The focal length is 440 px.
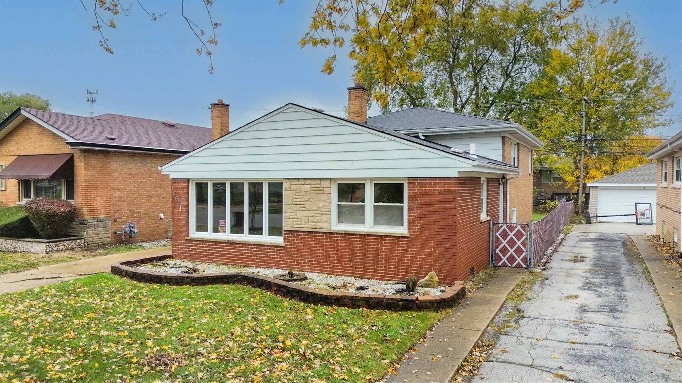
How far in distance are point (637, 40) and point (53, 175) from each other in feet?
127

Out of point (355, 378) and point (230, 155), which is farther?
point (230, 155)

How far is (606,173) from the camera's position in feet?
126

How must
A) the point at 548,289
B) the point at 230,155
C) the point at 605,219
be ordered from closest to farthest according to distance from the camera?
the point at 548,289
the point at 230,155
the point at 605,219

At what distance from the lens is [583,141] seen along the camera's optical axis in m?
33.9

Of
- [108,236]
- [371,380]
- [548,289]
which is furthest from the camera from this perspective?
[108,236]

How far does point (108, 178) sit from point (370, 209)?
1181 cm

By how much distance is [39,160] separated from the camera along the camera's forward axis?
17.3 meters

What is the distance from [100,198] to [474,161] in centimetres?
1425

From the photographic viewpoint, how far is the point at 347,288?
9.52m

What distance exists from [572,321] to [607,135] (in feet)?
111

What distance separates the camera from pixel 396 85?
32812 millimetres

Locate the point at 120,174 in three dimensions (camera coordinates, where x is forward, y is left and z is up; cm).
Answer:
(1752, 879, 69)

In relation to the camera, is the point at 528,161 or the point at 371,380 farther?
the point at 528,161

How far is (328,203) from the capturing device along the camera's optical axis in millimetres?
10953

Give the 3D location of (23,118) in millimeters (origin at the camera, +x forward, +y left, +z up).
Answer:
(17844, 12865, 2948)

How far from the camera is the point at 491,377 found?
5.66 m

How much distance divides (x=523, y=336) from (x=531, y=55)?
33452 millimetres

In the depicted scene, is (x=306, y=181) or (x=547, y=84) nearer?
(x=306, y=181)

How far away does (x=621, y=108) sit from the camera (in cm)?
3509

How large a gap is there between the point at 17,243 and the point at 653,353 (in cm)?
1849

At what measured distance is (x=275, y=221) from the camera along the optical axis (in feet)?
38.9

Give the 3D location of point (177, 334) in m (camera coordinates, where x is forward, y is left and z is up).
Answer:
(6.55, 2.44, -2.14)
